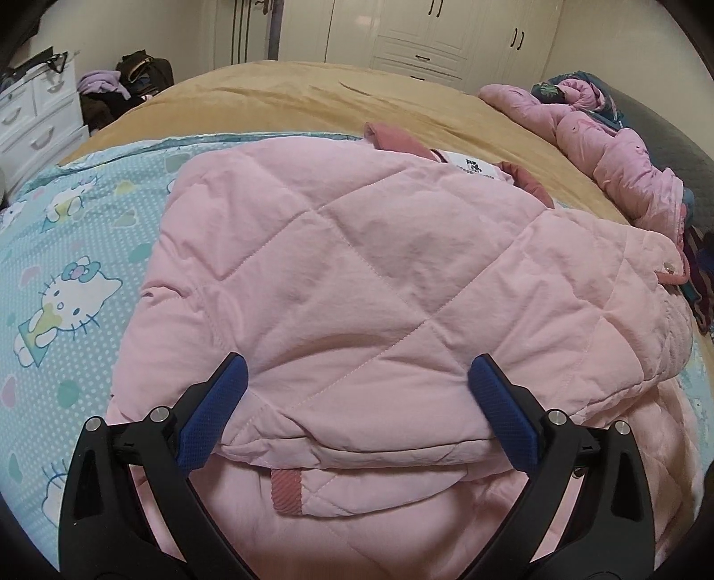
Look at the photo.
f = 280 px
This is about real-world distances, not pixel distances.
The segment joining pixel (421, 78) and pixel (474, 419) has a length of 2553 mm.
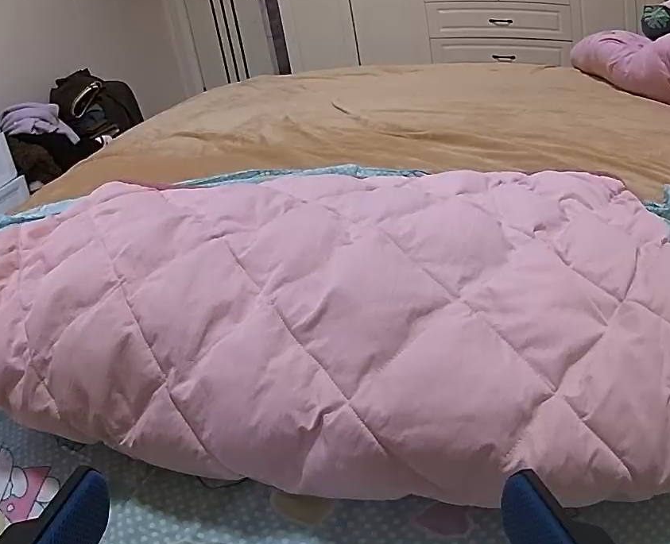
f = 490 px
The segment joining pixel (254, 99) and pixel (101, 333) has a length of 1237 mm.
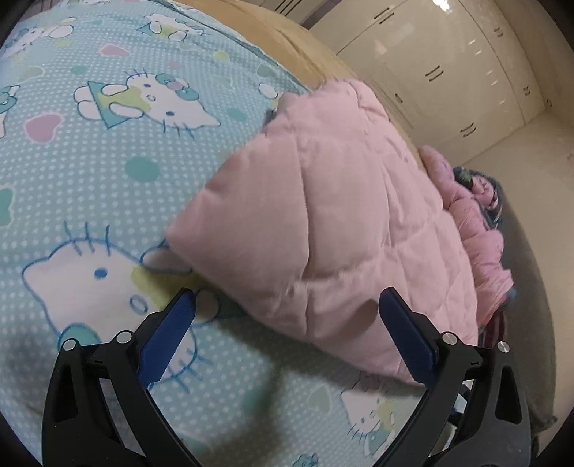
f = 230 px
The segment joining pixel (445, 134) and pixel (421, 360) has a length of 2901 mm.
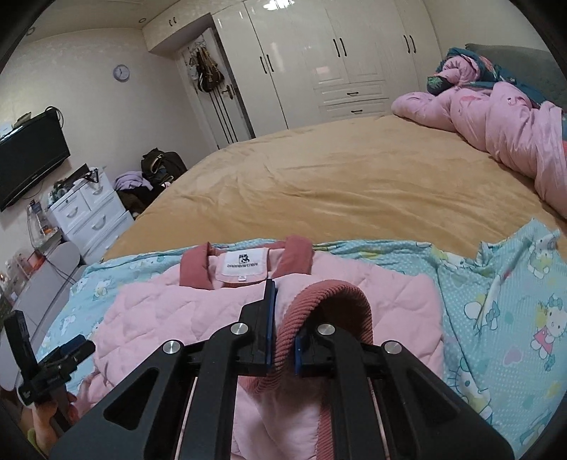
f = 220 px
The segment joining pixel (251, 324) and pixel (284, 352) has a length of 17 mm.
